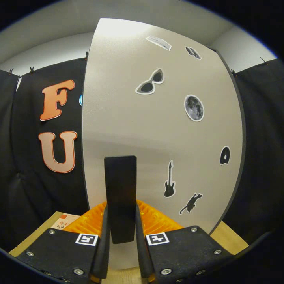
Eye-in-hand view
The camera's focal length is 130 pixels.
Input: What distance is there between the moon @ [194, 107] and the guitar @ [169, 183]?
Output: 5.9 inches
Input: Estimate the distance between the camera and the guitar @ [169, 183].
Output: 7.8 inches
Input: Work out how far the cat @ [191, 203] is from the camera's viewpoint.
Output: 8.4 inches
Input: If I drew a straight line from the surface at [25, 218] to the cat @ [191, 203], how long would it be?
Output: 45.2 inches
Input: Need depth of the moon @ [194, 107] from the camera.
Output: 8.1 inches
Input: Depth reading at the surface at [25, 218]?
Output: 19.5 inches
Input: How far is the surface at [173, 68] to the surface at [156, 96]?
Output: 3.1 inches
